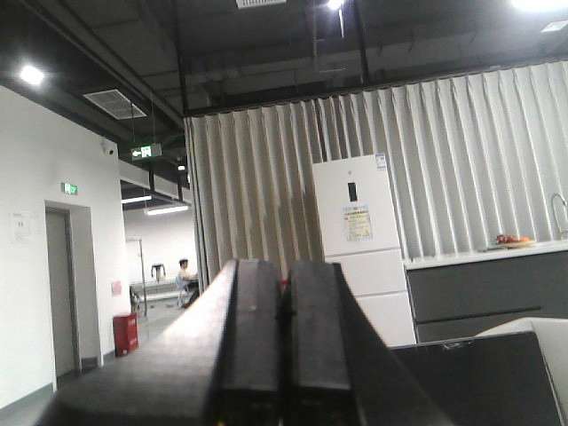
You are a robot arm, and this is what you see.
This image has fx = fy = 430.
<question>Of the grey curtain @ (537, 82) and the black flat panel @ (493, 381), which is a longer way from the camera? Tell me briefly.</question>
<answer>The grey curtain, by depth.</answer>
